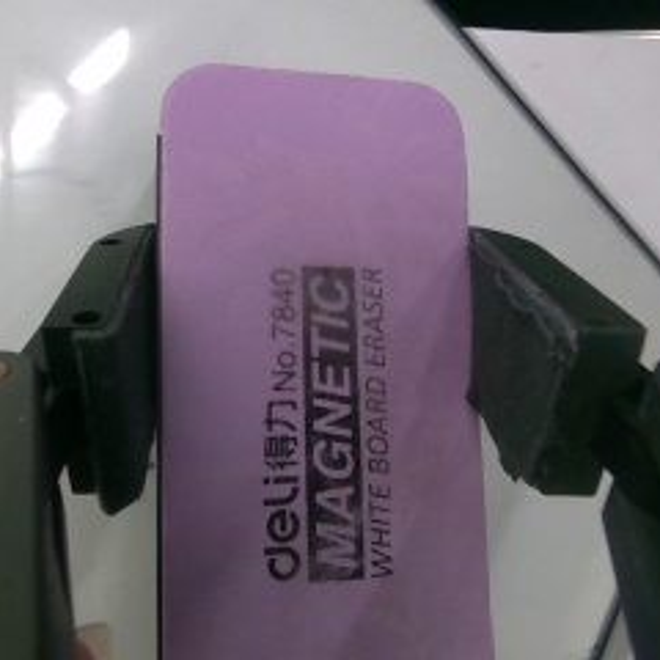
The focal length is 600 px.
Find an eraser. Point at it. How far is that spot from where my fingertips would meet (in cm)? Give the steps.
Where the fingertips would meet: at (298, 304), depth ≈ 10.8 cm
Eraser: at (323, 551), depth ≈ 9.6 cm
Forward = object depth - fingertip depth = 9.6 - 10.8 = -1.2 cm
Right of the fingertips ≈ 0.3 cm
Down from the fingertips ≈ 4.0 cm
Total distance = √(forward² + right² + down²) = √((-1.2)² + 0.3² + 4.0²) = 4.2 cm
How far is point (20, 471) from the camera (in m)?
0.061
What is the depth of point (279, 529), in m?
0.096
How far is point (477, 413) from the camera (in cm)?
10.4
